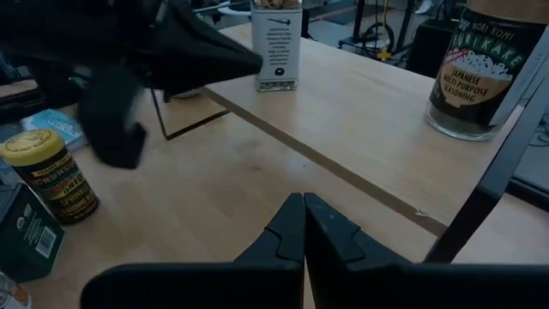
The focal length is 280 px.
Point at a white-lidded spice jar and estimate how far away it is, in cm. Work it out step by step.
Pixel: (277, 14)
Edges: (252, 45), (299, 45)
Apparent size = 299 − 252 = 47 px
Physical size ≈ 4.3 cm
Distance = focal length × physical size ÷ apparent size = 280 × 4.3 ÷ 47 = 25.6 cm
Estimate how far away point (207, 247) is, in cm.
31.1
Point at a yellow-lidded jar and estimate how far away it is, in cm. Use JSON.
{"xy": [33, 151], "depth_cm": 26.6}
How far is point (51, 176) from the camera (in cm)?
28.4
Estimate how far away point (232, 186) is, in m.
0.38
